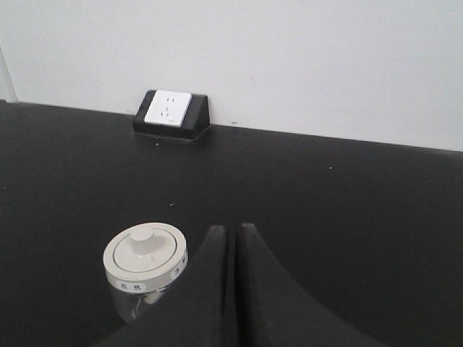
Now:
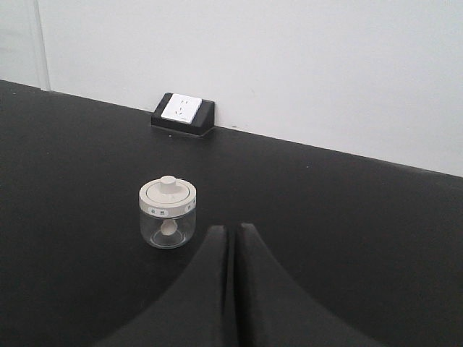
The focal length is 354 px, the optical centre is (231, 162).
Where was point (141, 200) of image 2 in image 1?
[106, 270]
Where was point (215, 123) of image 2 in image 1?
[211, 121]
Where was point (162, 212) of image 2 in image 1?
[137, 287]
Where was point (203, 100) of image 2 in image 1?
[193, 95]
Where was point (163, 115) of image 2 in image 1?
[146, 119]
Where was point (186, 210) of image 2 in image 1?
[172, 276]
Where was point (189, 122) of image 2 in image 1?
[179, 124]
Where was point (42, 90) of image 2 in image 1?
[7, 101]
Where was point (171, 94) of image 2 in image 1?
[154, 91]
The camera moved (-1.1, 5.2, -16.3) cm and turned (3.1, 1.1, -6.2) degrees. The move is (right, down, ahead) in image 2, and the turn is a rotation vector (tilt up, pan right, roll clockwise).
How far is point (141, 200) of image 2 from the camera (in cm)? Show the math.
Same point in image 1: (106, 270)
Lens distortion: small
Corrected for the turn = (106, 270) rotated by (-3.1, -1.1, 6.2) degrees = (84, 277)
Disparity in y = 277 − 200 = 77 px
Pixels from centre = 277 − 162 = 115 px
Depth = (focal length × move down − pixels from centre × move ahead) / disparity = (354 × 5.2 − 115 × (-16.3)) / 77 = (1840.8 − (-1874.5)) / 77 = 3715.3 / 77 = 48.3 cm
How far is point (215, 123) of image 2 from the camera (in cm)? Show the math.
Same point in image 1: (211, 121)
Lens distortion: small
Corrected for the turn = (211, 121) rotated by (-3.1, -1.1, 6.2) degrees = (208, 138)
Disparity in y = 138 − 123 = 15 px
Pixels from centre = 138 − 162 = -24 px
Depth = (focal length × move down − pixels from centre × move ahead) / disparity = (354 × 5.2 − (-24) × (-16.3)) / 15 = (1840.8 − 391.2) / 15 = 1449.6 / 15 = 96.6 cm
